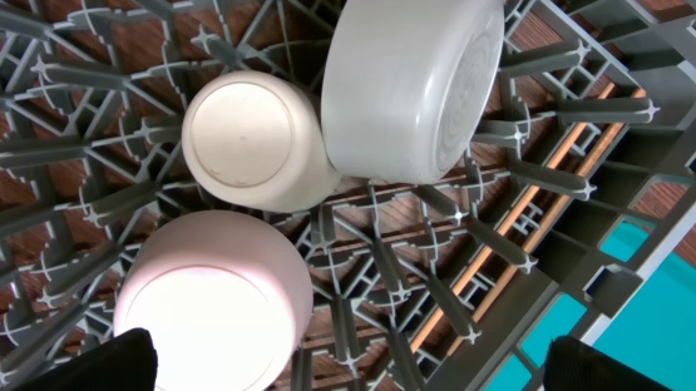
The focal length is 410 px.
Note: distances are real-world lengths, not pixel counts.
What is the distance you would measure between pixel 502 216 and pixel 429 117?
6.30 inches

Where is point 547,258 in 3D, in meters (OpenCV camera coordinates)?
(0.148, 0.047, 0.297)

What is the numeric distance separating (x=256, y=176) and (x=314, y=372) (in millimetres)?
215

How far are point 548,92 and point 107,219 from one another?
1.021ft

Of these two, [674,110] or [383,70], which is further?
[674,110]

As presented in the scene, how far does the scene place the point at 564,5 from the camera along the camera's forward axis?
11.03 inches

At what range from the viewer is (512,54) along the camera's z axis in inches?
10.79

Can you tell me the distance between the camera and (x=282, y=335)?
22.2 cm

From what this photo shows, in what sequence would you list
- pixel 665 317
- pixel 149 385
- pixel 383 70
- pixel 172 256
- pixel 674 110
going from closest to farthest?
pixel 149 385 → pixel 383 70 → pixel 172 256 → pixel 674 110 → pixel 665 317

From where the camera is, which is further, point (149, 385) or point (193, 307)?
point (193, 307)

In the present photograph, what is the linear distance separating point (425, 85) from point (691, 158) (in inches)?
7.54

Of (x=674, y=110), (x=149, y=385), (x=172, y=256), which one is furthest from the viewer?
(x=674, y=110)

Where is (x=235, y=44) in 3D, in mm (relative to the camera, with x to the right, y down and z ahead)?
(-74, -100, 272)

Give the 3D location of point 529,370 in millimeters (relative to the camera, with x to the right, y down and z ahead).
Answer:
(115, 111, 252)

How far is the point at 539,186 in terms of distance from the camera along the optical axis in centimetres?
27.3

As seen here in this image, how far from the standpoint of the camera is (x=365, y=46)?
16.5cm

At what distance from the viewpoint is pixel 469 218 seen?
306 mm

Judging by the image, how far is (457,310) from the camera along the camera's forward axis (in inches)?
10.38

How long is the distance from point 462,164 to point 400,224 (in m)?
0.06

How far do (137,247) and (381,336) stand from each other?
0.631ft

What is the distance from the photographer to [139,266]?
0.22 m

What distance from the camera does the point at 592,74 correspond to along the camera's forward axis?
289 mm

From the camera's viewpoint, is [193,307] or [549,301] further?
[549,301]
